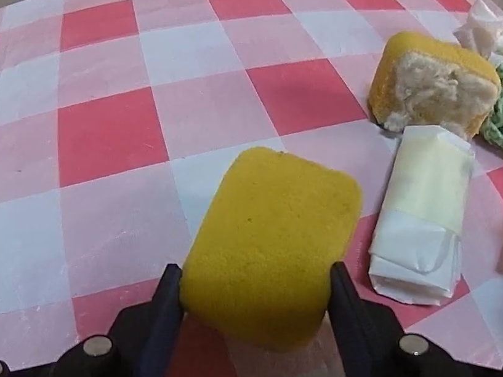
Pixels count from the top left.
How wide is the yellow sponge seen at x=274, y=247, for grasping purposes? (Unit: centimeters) Close to 4 cm.
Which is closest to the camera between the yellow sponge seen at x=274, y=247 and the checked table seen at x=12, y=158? The yellow sponge sits closer.
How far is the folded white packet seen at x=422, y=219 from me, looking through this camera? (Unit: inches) Close to 6 in.
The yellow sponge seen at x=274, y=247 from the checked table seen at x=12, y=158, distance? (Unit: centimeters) I get 15 cm.
